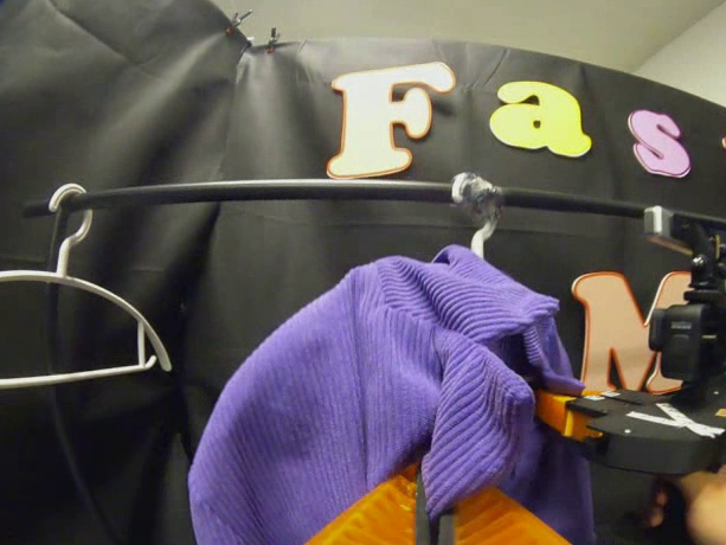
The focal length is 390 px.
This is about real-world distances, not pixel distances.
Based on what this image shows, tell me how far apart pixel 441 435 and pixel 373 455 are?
32mm

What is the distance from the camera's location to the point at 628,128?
72.0 centimetres

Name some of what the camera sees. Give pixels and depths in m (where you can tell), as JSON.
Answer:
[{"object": "purple ribbed sweater", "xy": [376, 389]}, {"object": "black rail", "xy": [269, 193], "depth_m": 0.288}, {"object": "empty white hanger", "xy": [32, 329]}]

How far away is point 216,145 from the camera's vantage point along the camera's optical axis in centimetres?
74.1

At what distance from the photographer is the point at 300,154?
2.564ft

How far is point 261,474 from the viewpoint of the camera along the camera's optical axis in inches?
5.22

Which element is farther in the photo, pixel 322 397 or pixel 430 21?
pixel 430 21

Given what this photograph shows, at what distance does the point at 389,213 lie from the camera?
0.723 m

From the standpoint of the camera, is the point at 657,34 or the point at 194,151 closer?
the point at 194,151

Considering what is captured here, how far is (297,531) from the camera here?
122mm

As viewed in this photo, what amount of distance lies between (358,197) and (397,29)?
2.156 meters

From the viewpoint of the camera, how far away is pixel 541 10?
1.452 meters

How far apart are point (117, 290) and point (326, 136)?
55.2cm

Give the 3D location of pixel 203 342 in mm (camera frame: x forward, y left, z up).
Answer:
(648, 301, -142)

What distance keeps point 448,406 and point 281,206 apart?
0.680 meters

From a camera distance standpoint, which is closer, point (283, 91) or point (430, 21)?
point (283, 91)

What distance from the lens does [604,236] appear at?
0.640m

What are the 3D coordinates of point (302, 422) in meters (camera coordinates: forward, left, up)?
(0.145, 0.027, -0.069)
